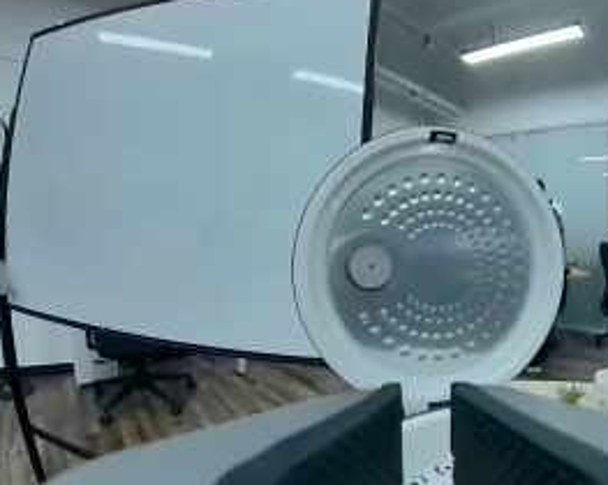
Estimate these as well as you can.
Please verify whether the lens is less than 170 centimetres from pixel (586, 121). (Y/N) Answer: N.
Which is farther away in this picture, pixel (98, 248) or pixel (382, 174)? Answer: pixel (98, 248)
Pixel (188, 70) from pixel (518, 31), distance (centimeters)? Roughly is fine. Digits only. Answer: 401
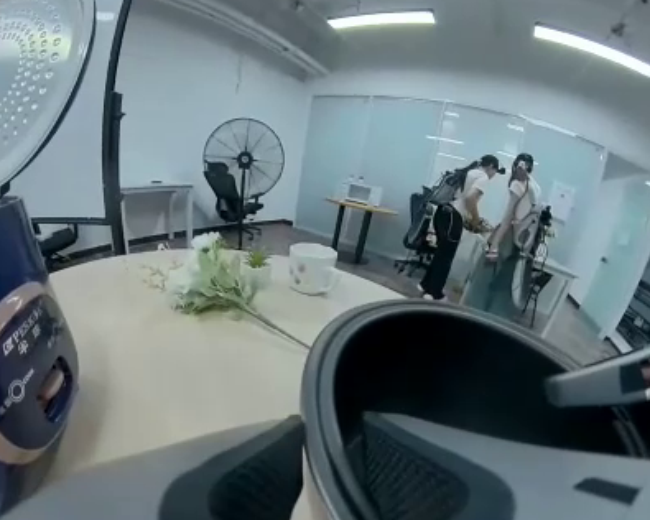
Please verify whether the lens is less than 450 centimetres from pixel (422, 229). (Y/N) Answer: Y.
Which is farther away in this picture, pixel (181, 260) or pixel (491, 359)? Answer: pixel (181, 260)
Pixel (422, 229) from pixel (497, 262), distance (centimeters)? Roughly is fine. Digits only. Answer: 121
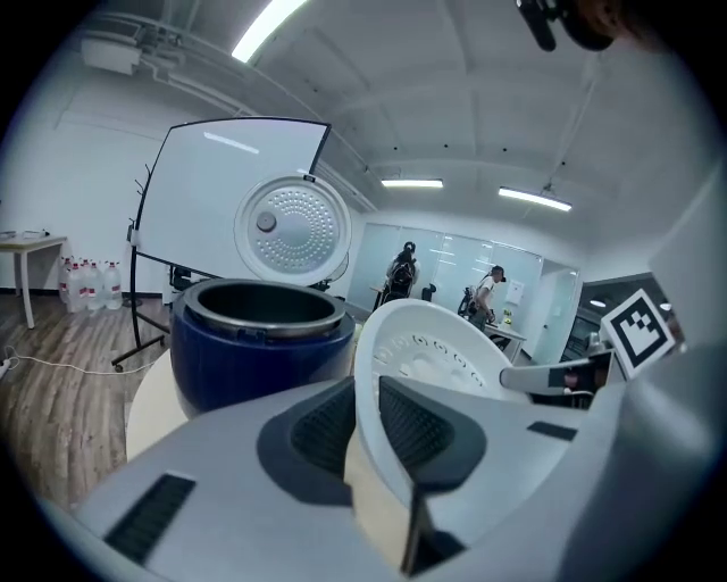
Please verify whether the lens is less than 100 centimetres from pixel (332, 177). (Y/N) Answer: N.
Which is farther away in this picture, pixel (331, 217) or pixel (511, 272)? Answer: pixel (511, 272)
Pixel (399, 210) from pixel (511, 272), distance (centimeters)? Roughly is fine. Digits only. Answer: 299
